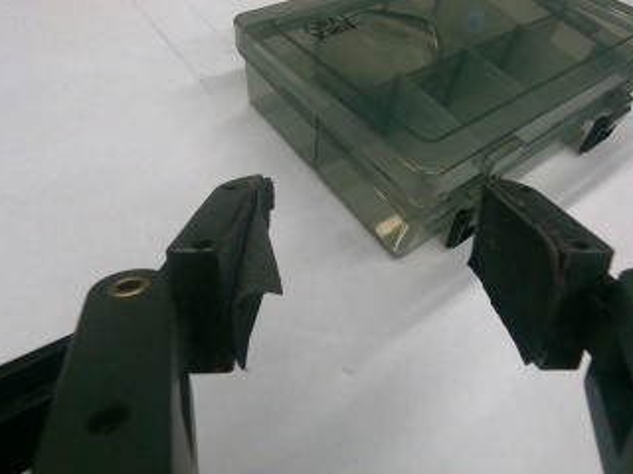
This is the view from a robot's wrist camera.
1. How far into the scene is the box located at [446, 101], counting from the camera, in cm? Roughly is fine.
21 centimeters.
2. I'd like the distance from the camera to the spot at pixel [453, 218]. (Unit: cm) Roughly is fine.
19 centimeters.
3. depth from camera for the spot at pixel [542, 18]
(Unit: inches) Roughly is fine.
10 inches.
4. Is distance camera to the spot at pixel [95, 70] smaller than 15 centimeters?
No.
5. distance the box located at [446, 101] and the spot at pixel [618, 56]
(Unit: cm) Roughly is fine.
9 centimeters.
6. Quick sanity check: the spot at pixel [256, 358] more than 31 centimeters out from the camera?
No.
